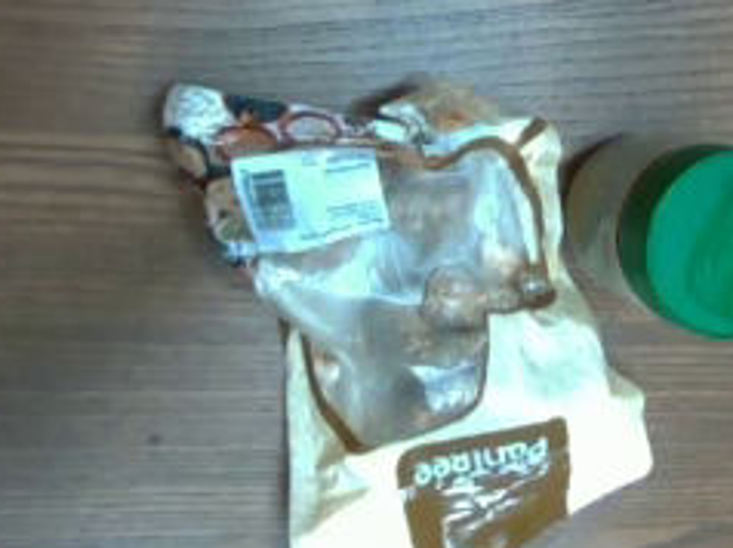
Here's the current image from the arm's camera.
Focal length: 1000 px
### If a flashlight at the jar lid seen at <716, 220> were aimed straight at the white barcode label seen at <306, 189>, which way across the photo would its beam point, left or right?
left

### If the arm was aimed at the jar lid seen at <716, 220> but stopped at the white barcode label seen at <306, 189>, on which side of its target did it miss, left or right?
left

